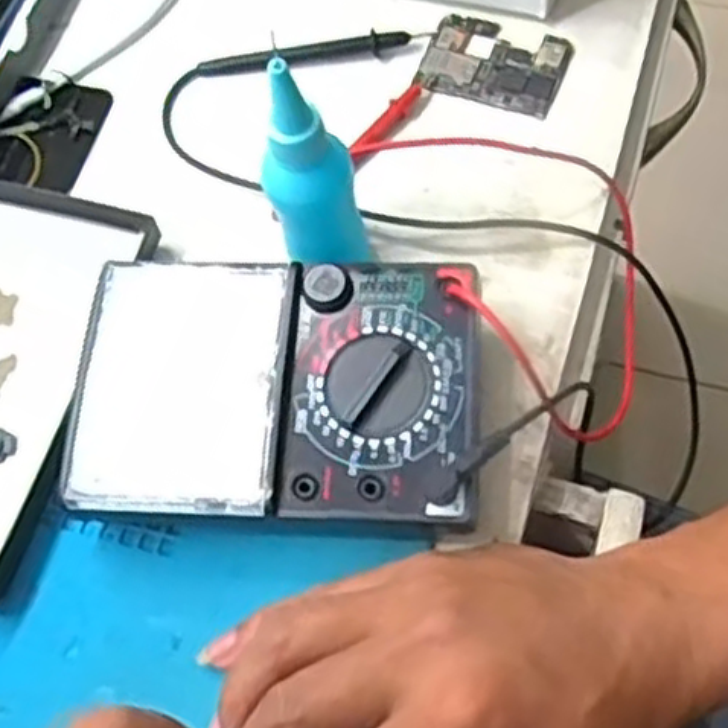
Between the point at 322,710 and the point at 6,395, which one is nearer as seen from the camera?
the point at 322,710

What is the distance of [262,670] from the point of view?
32.8cm

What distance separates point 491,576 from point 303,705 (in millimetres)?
71

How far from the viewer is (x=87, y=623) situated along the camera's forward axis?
0.381m

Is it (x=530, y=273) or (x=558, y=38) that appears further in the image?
(x=558, y=38)

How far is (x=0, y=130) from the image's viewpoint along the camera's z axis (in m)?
0.484

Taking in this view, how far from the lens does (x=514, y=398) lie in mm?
401

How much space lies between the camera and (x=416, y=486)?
35.1cm

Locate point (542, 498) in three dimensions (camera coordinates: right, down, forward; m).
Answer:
(0.074, 0.055, 0.410)

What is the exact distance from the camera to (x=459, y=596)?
0.316 meters

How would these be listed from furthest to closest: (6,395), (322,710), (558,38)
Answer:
(558,38) → (6,395) → (322,710)

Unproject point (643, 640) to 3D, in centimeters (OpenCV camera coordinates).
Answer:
(9.0, 8.8, 32.3)

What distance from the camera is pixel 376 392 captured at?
1.195ft

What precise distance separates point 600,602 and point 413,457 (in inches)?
3.12

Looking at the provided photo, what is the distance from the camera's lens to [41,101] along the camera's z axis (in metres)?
0.494

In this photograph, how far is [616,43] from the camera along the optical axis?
47.3 cm

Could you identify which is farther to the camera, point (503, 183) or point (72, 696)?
point (503, 183)

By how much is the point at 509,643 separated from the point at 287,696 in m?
0.069

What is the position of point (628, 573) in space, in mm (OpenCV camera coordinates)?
(90, 71, 343)

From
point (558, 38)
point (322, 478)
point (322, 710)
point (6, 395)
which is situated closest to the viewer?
point (322, 710)

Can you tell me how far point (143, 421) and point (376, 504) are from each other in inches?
3.63

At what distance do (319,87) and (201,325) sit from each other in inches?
6.75
